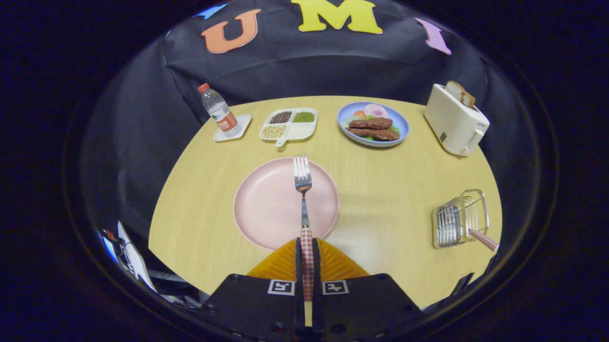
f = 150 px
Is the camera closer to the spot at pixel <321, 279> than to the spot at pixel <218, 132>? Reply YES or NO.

YES

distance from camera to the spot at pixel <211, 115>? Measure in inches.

~14.0 inches

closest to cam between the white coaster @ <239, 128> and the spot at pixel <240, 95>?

the white coaster @ <239, 128>

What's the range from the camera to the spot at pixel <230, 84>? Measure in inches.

~22.1 inches

